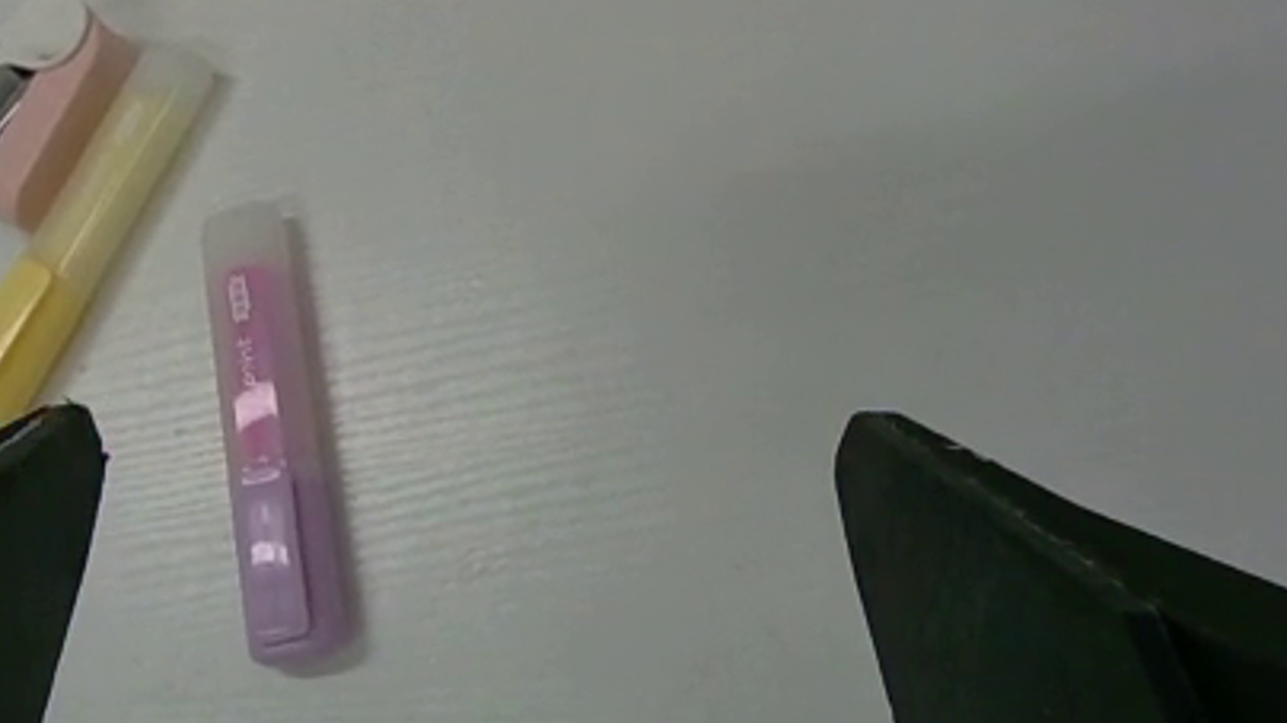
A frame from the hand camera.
- Ignoring horizontal offset, is the purple highlighter @ <285, 514> down or up from the yellow highlighter @ <20, 332> in the frame?
- down
- right or left: where does the yellow highlighter @ <20, 332> have to go to get to the purple highlighter @ <285, 514>?
- right
- Quick check: is the purple highlighter @ <285, 514> more than 50 millimetres wide?
- no
